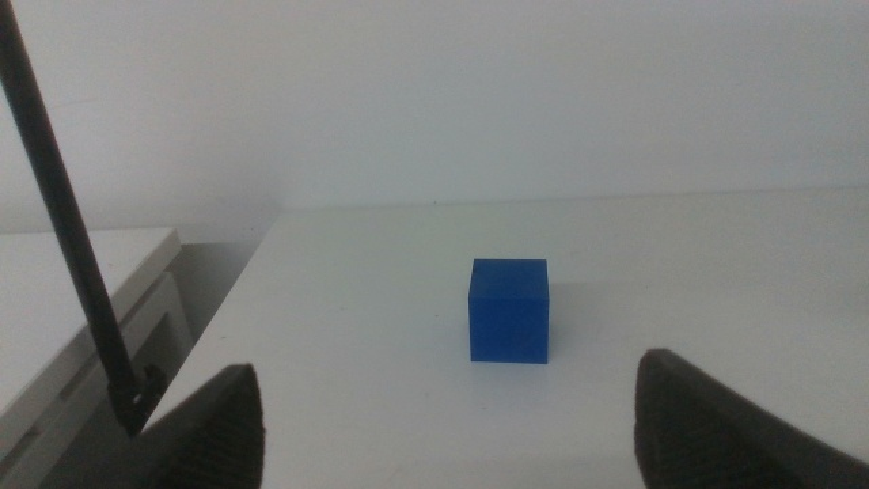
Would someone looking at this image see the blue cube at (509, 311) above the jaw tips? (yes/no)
Yes.
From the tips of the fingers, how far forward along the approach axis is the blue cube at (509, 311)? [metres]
0.248 m.
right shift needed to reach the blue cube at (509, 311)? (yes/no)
Yes.
